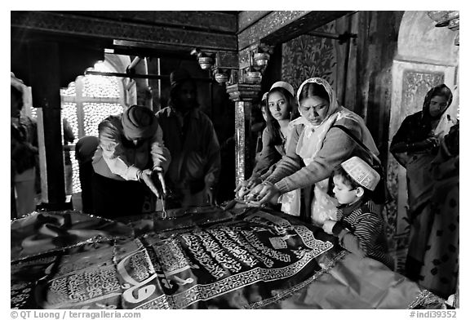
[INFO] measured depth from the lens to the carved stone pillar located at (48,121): 341 centimetres
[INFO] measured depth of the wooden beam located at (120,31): 345 centimetres
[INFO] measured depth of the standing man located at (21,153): 318 centimetres
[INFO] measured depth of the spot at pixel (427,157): 364 centimetres
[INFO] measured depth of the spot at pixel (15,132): 318 centimetres
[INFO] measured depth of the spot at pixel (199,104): 420 centimetres
